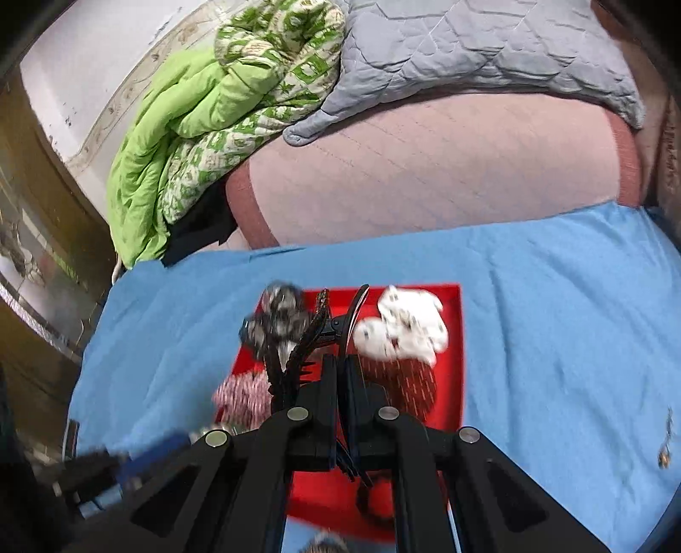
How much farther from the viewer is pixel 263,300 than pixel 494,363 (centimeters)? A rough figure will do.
8cm.
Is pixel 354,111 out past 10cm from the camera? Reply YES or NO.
YES.
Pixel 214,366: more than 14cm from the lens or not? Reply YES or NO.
YES.
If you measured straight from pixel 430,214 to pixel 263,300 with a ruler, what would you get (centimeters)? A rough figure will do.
26cm.
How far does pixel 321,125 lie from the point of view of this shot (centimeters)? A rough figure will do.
31cm.
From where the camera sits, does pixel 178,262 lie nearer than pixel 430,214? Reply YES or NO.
NO.
